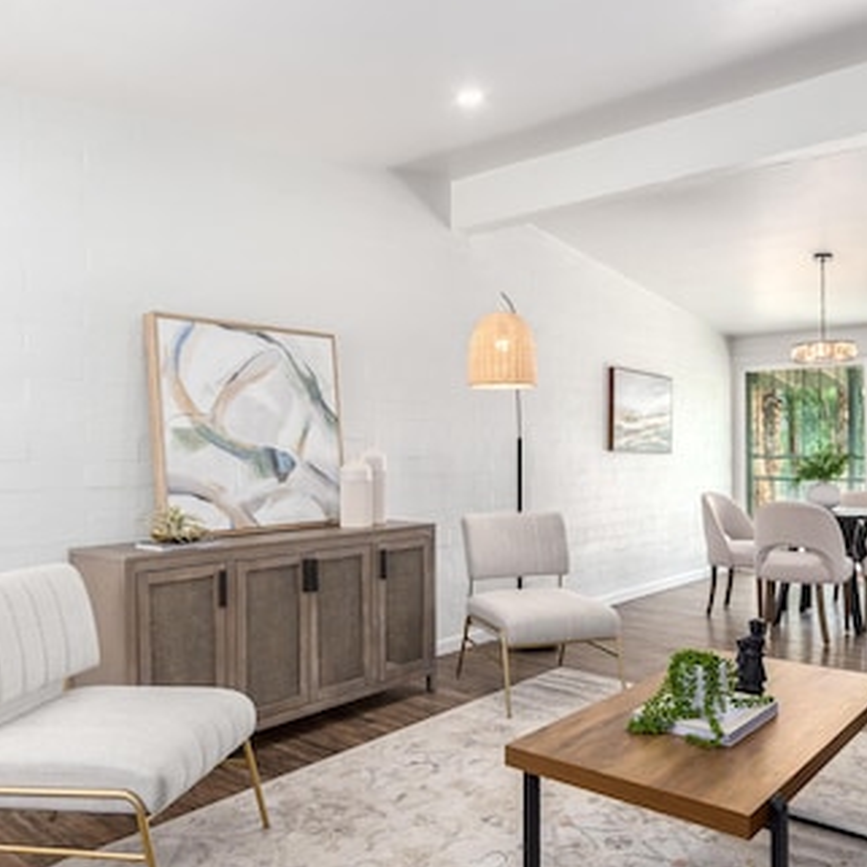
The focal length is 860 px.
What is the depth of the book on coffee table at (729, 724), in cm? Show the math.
Edge pixels: (671, 734), (777, 705)
Actual span ~ 28.6 cm
Apparent span = sqrt((777 - 671)**2 + (734 - 705)**2) = 110 px
Distance from the camera = focal length * actual span / apparent span = 860 * 28.6 / 110 = 223.6 cm
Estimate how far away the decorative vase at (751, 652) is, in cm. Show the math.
Edge pixels: (751, 619), (752, 695)
Actual span ~ 21.5 cm
Apparent span = sqrt((752 - 751)**2 + (695 - 619)**2) = 76 px
Distance from the camera = focal length * actual span / apparent span = 860 * 21.5 / 76 = 243.3 cm
